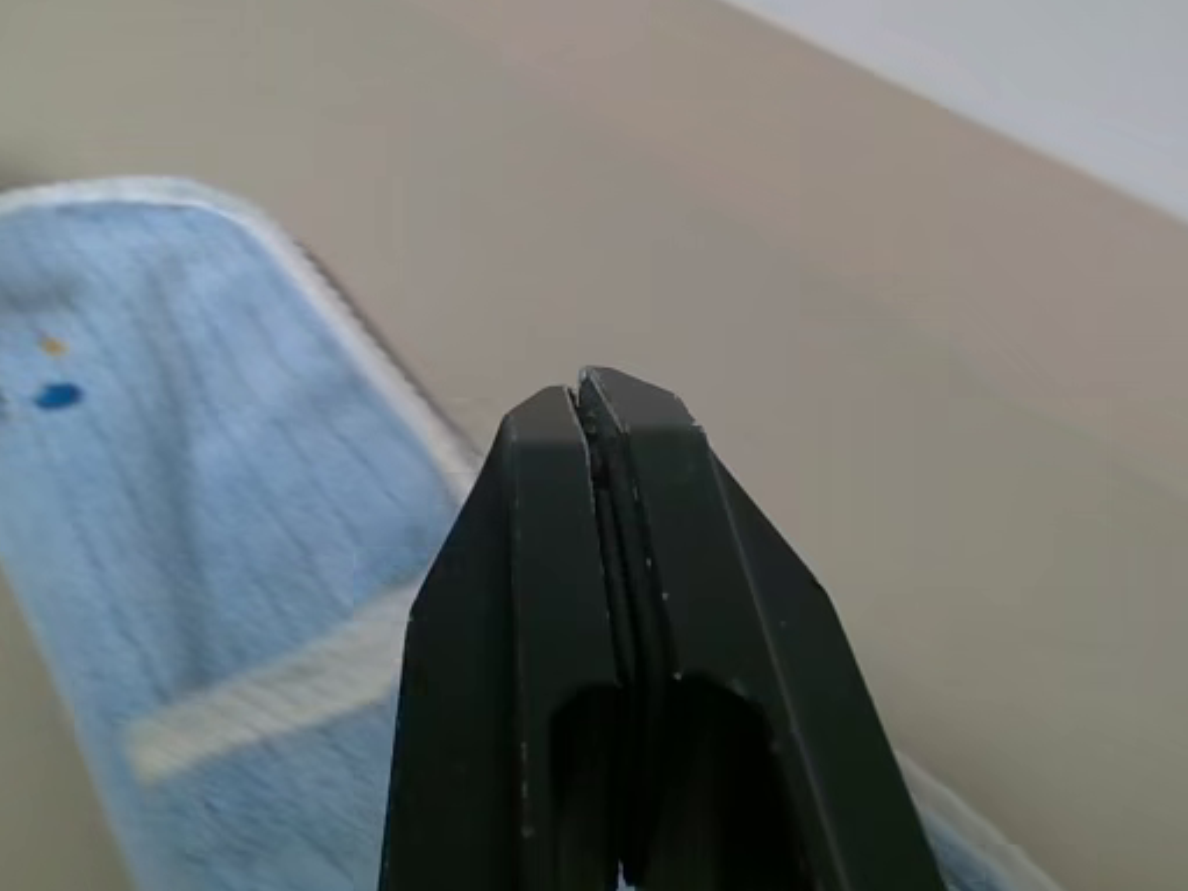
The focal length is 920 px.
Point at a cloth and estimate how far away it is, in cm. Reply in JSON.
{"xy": [219, 489], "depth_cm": 20.7}
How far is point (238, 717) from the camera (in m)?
0.166
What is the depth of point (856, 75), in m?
0.462
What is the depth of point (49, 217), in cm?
26.3
